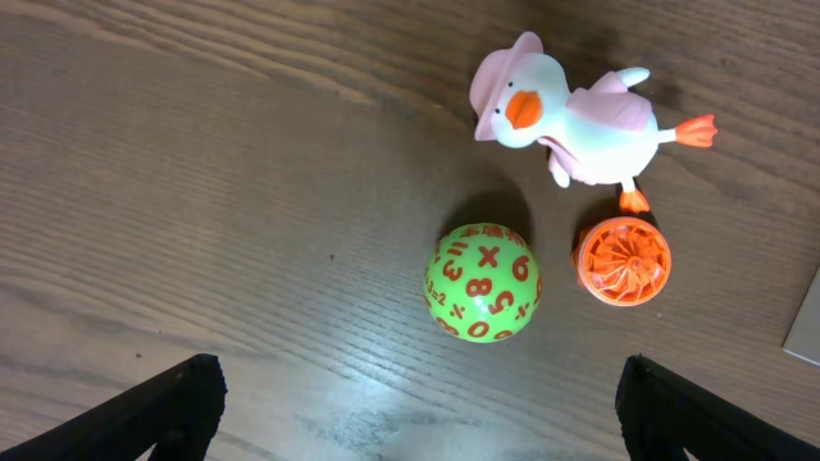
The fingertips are 0.179 meters off the tabletop.
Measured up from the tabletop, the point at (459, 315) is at 0.061 meters.
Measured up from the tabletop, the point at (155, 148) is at 0.000 meters.
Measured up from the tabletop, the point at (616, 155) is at 0.042 meters.
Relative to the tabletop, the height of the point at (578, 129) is 0.043 meters.
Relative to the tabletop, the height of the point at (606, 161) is 0.040 meters.
